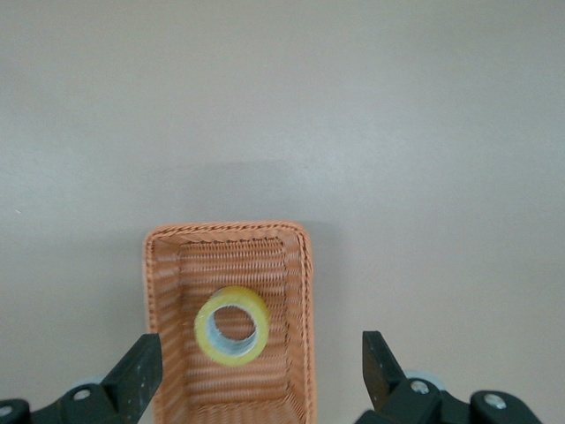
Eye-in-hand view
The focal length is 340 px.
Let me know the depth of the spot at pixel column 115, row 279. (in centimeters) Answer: 55.4
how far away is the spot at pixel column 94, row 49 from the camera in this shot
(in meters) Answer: 0.533
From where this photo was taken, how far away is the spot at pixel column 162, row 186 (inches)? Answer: 21.5
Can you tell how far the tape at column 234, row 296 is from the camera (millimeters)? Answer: 509
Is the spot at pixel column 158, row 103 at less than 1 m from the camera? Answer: Yes
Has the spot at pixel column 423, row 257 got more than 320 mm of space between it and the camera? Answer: Yes
